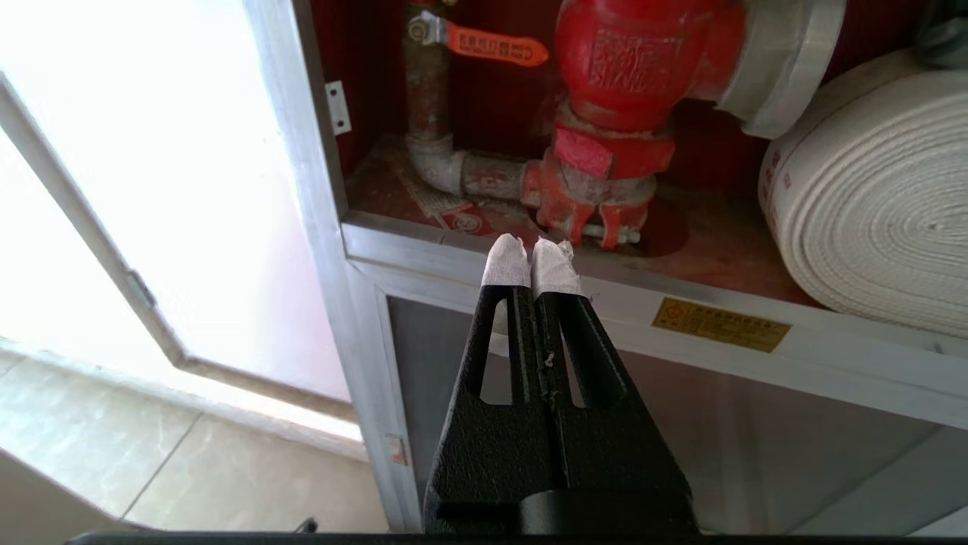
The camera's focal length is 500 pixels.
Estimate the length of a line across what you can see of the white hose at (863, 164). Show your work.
Actual size ≈ 17.6 cm
Edges: (863, 65), (863, 315)
Size in pixels = 315 - 65 = 250 px
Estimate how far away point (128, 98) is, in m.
0.68
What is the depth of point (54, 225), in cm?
91.5
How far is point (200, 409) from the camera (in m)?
1.33
